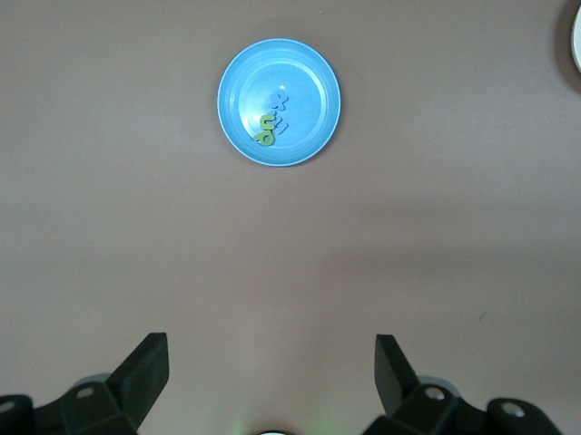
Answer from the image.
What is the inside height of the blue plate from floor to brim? 0.018 meters
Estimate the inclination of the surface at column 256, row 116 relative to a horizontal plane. 1 deg
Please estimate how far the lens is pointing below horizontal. 81 deg
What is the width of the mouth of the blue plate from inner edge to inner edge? 0.186 meters
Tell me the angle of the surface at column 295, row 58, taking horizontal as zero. 27 deg
